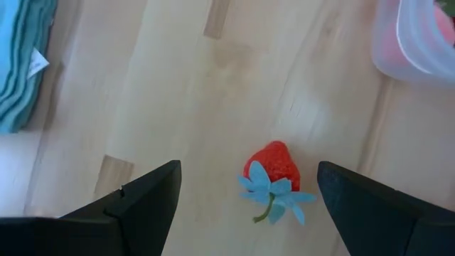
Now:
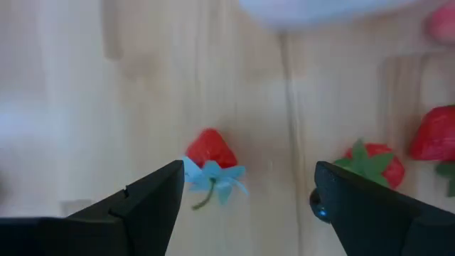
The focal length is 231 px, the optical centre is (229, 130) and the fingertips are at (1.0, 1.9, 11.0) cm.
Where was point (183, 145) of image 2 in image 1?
[247, 149]
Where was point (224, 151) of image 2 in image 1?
[292, 172]
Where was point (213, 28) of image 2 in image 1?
[320, 47]
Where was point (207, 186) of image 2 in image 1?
[266, 200]
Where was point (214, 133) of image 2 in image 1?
[284, 148]
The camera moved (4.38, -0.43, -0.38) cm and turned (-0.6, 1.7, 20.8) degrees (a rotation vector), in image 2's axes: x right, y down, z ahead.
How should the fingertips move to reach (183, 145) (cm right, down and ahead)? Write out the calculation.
Match in image 1: (247, 149)
Lens distortion: small
With the camera's turn undone = (247, 149) rotated by (0.6, -1.7, -20.8) degrees = (245, 140)
Disparity in x = 245 - 183 = 62 px
Pixels from centre = 245 - 229 = 16 px
Depth = (focal length * move right - pixels from centre * move ahead) / disparity = (231 * 4.38 - 16 * (-0.38)) / 62 = (1011.78 - (-6.08)) / 62 = 1017.86 / 62 = 16.4 cm
Right of the camera = (x - centre x) * depth / focal length = (183 - 229) * 16.4 / 231 = -3.3 cm
Down from the camera = (y - centre y) * depth / focal length = (145 - 130) * 16.4 / 231 = 1.1 cm
From the fingertips = (right, down, depth) - fingertips = (-3.3, 1.1, 16.4) - (1.0, 1.9, 11.0) = (-4.3, -0.8, 5.4) cm
Between the fingers? no
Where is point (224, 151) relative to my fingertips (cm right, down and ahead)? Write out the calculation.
Match in image 1: (292, 172)
Lens distortion: small
With the camera's turn undone = (292, 172) rotated by (0.6, -1.7, -20.8) degrees = (295, 146)
Disparity in x = 295 - 224 = 71 px
Pixels from centre = 295 - 229 = 66 px
Depth = (focal length * move right - pixels from centre * move ahead) / disparity = (231 * 4.38 - 66 * (-0.38)) / 71 = (1011.78 - (-25.08)) / 71 = 1036.86 / 71 = 14.6 cm
Right of the camera = (x - centre x) * depth / focal length = (224 - 229) * 14.6 / 231 = -0.3 cm
Down from the camera = (y - centre y) * depth / focal length = (151 - 130) * 14.6 / 231 = 1.3 cm
From the fingertips = (right, down, depth) - fingertips = (-0.3, 1.3, 14.6) - (1.0, 1.9, 11.0) = (-1.3, -0.6, 3.6) cm
Between the fingers? no
